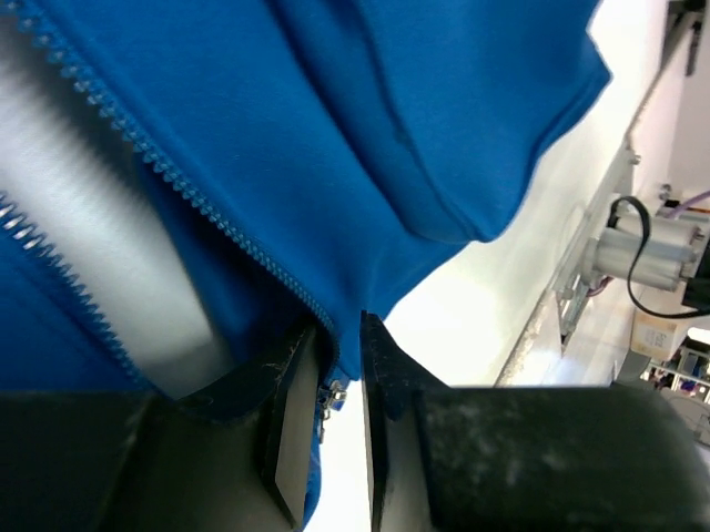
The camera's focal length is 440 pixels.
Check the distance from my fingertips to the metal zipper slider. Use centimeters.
3.8
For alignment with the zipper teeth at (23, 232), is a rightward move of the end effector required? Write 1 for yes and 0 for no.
0
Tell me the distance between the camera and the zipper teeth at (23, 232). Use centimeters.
8.4
